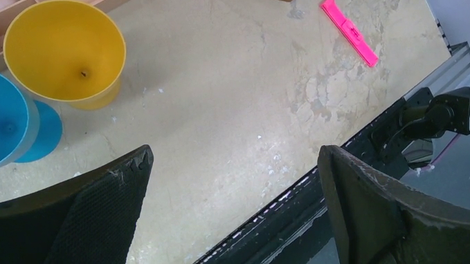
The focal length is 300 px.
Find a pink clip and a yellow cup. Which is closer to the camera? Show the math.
Pink clip: pixel (345, 25), depth ≈ 55.8 cm
Yellow cup: pixel (64, 39), depth ≈ 28.1 cm
Depths: 28.1 < 55.8
Closer to the camera: yellow cup
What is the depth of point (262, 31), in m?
0.50
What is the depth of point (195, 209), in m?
0.42
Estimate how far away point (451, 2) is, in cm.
69.3
